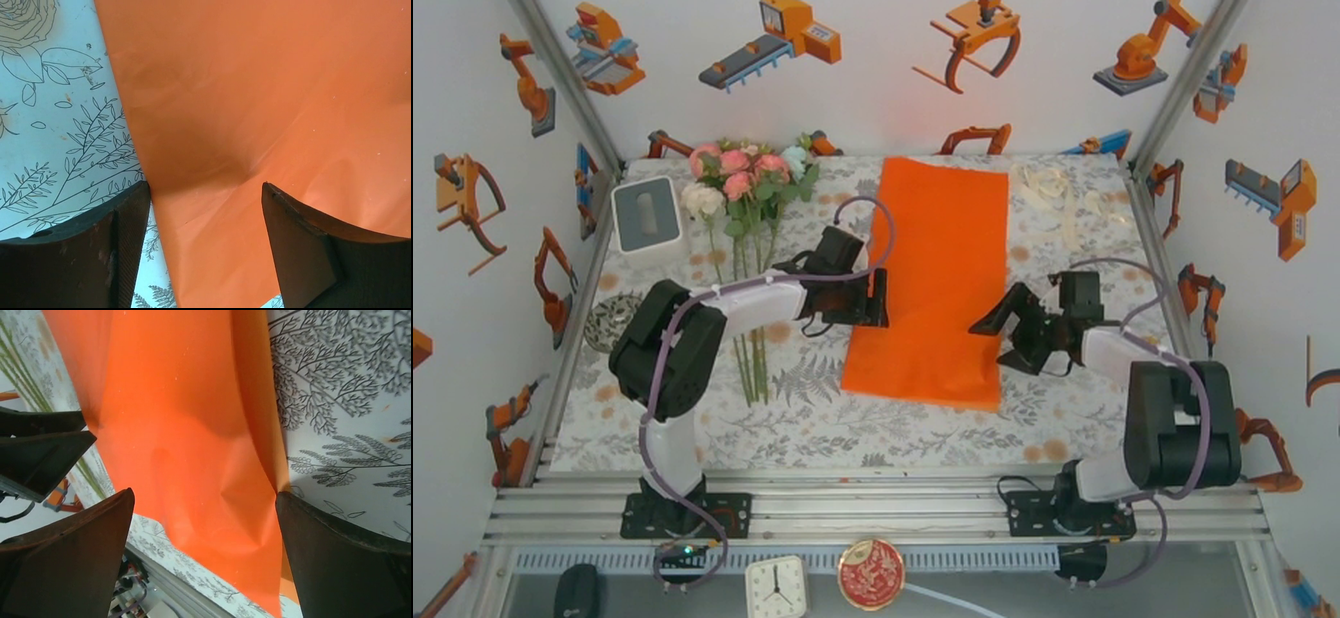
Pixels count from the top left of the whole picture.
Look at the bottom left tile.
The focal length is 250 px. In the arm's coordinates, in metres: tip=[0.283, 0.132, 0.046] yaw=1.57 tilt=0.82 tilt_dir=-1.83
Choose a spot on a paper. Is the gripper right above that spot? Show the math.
Paper: pixel (180, 425)
Where the gripper would land: (236, 472)
Error right in the image ~ -0.056 m
Error up in the image ~ 0.012 m
Image right, in the arm's axes = (cos(yaw), sin(yaw)) = (cos(1.57), sin(1.57)) = (0.001, 1.000)
Image up, in the arm's axes = (-sin(yaw), cos(yaw)) = (-1.000, 0.001)
Move = error right * image right + error up * image up = -0.056 * (0.001, 1.000) + 0.012 * (-1.000, 0.001) = (-0.012, -0.056) m
New position = tip + move = (0.283, 0.132) + (-0.012, -0.056) = (0.271, 0.076) m
Distance to move = sqrt((-0.012)**2 + (-0.056)**2) = 0.057 m
Lined up (within 0.02 m)? 0.057 >= 0.02, so no
